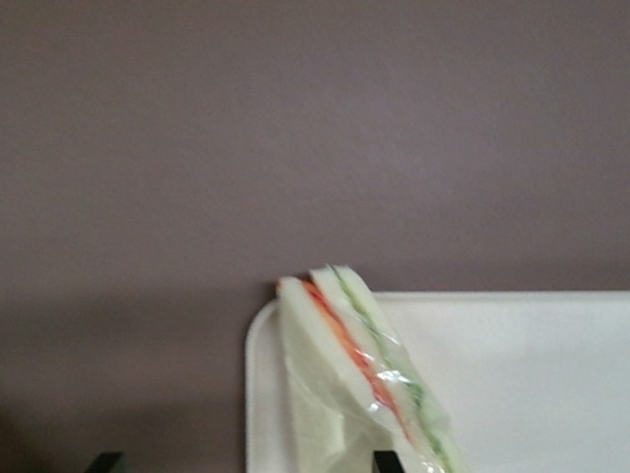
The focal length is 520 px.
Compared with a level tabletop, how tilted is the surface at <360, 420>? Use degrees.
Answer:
44
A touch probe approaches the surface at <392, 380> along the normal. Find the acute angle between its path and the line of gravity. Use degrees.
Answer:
34
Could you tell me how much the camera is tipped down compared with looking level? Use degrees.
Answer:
82
